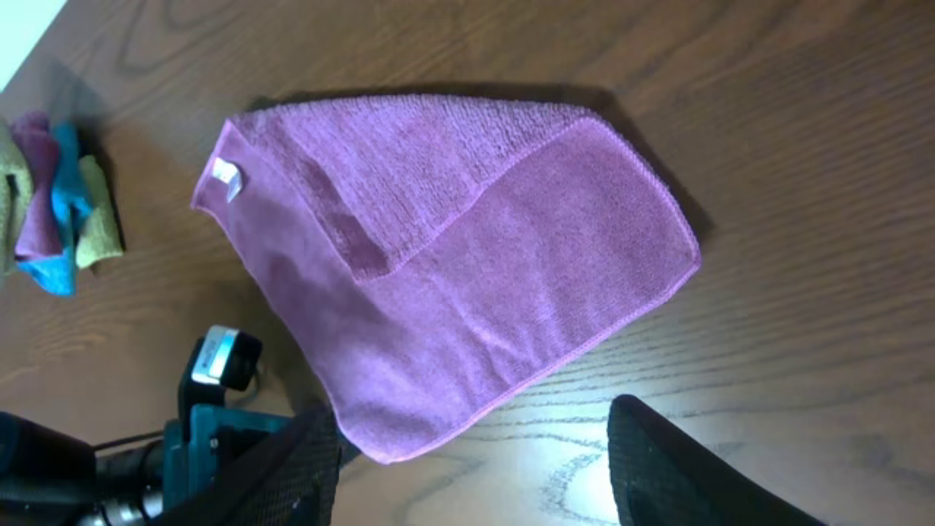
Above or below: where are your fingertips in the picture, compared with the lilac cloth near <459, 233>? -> below
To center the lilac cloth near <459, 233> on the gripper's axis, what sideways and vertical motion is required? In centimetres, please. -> left 0.4, down 3.9
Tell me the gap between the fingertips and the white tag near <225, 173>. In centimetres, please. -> 37.7
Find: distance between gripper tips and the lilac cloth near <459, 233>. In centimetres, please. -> 21.6
